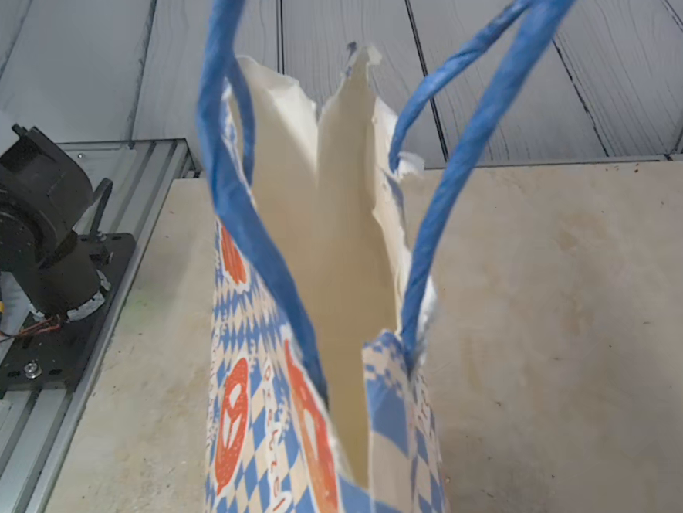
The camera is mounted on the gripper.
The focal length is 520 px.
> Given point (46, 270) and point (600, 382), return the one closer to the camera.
point (600, 382)
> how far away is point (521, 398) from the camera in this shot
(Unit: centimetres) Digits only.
41.2
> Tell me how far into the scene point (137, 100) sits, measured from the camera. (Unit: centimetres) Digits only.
74.2
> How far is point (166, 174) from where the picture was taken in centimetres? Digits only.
71.3
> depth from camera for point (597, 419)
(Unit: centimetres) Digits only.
38.7
